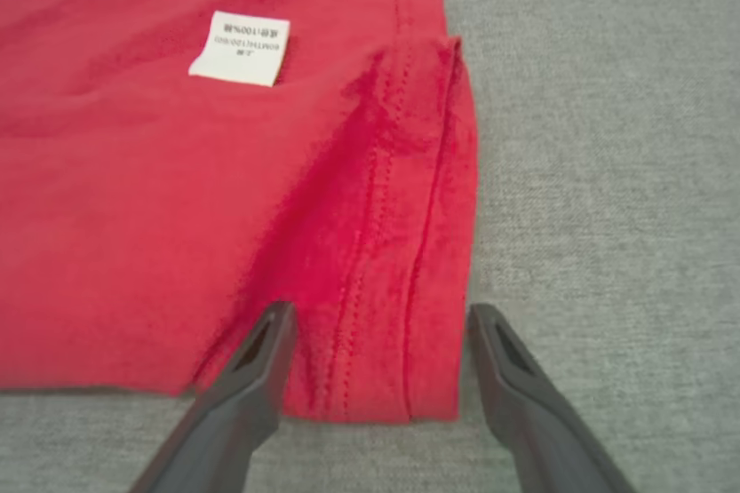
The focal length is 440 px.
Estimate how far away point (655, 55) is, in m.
0.144
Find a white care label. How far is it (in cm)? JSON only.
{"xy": [242, 56], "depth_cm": 14.4}
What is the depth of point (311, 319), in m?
0.107
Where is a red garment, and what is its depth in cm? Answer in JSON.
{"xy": [71, 201], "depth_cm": 12.0}
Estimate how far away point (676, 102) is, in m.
0.133
